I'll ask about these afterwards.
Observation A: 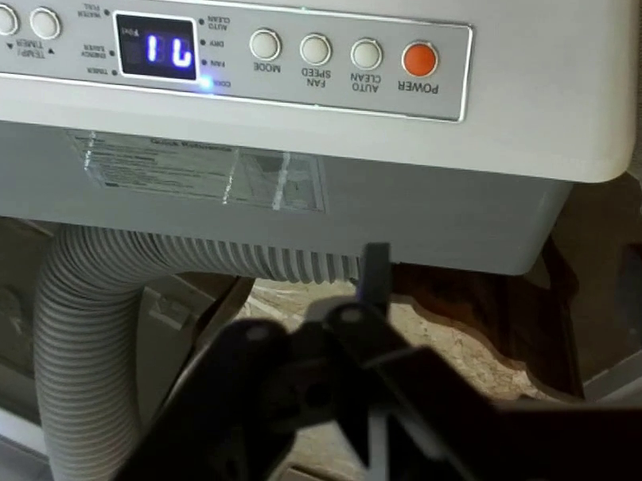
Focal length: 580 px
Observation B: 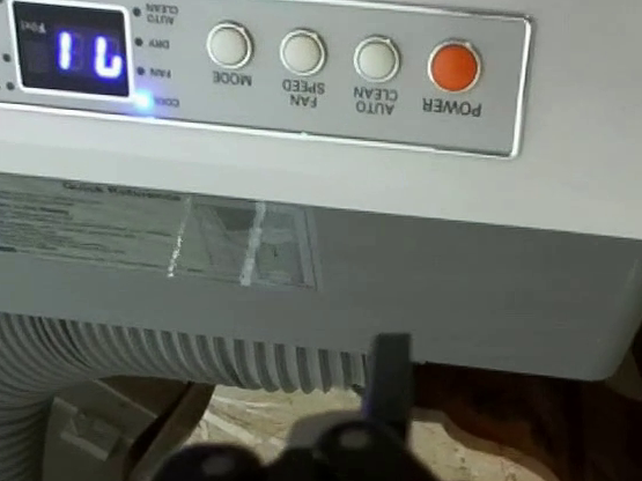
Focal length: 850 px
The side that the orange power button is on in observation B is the right.
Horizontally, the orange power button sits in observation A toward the right.
